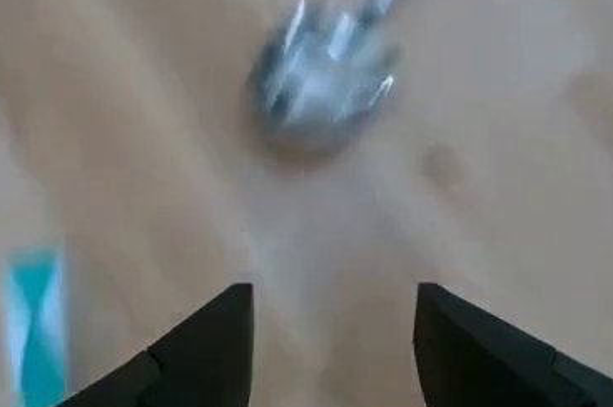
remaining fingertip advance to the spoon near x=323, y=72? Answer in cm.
Approx. 7.5 cm

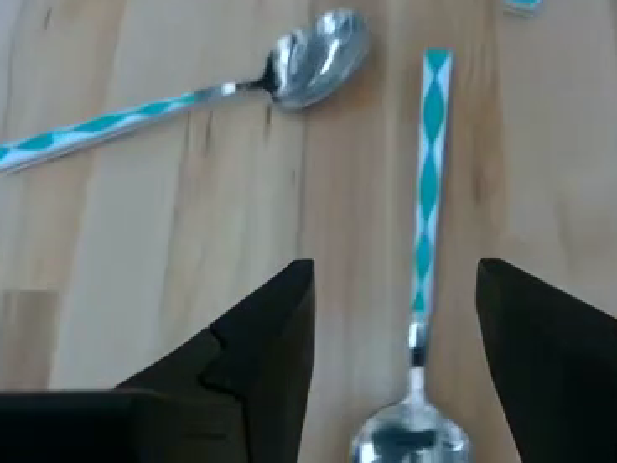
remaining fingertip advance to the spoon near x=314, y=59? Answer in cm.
Approx. 12.1 cm

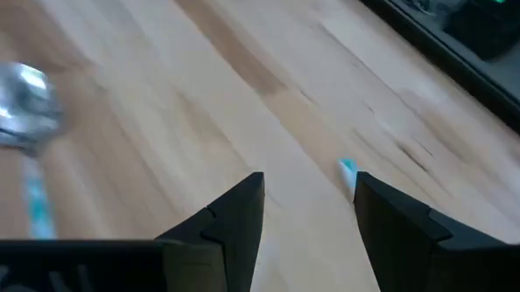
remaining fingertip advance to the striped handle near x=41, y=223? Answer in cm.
Approx. 2.2 cm

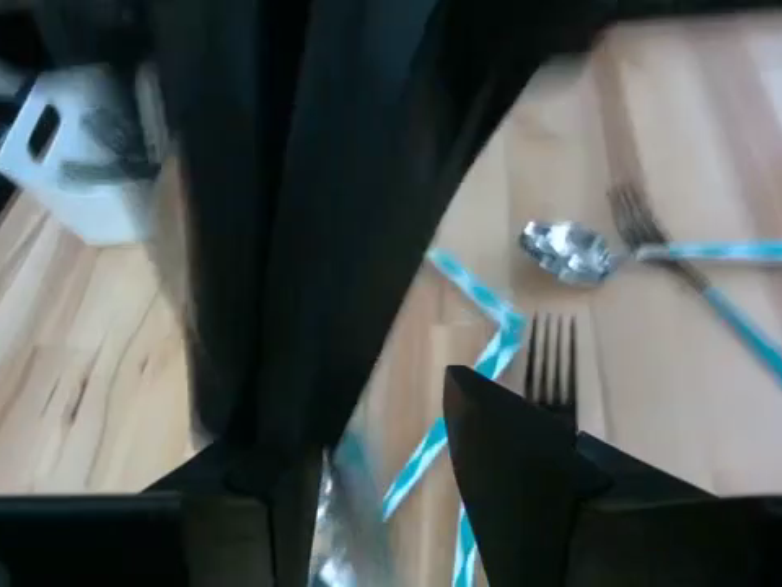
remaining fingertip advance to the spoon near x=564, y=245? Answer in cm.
Approx. 21.2 cm

